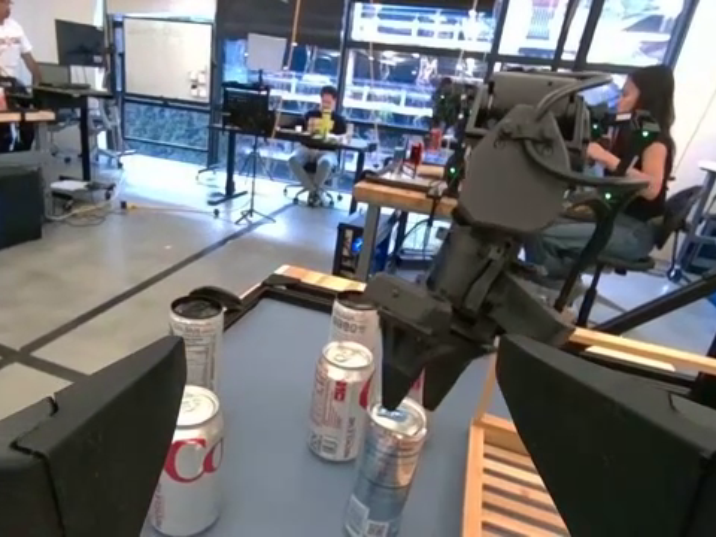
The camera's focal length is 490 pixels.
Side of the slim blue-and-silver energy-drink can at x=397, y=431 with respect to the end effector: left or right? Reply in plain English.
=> To center on the slim blue-and-silver energy-drink can at x=397, y=431, the arm must translate right.
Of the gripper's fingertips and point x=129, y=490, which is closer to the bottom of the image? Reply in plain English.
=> Point x=129, y=490 is closer to the bottom edge than the gripper's fingertips.
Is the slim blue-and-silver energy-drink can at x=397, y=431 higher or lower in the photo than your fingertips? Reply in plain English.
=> The slim blue-and-silver energy-drink can at x=397, y=431 is lower in the photo.
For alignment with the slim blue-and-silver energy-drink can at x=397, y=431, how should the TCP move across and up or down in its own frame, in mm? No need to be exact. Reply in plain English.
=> To center the slim blue-and-silver energy-drink can at x=397, y=431 on the tool axis, the gripper moves 70 mm right and 199 mm down.
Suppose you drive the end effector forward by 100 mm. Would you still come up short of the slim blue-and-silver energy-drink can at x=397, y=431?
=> Yes
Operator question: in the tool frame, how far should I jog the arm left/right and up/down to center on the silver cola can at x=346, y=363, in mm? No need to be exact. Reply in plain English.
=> To line the gripper up with the silver cola can at x=346, y=363 in its own frame, it should move 39 mm right and 200 mm down.
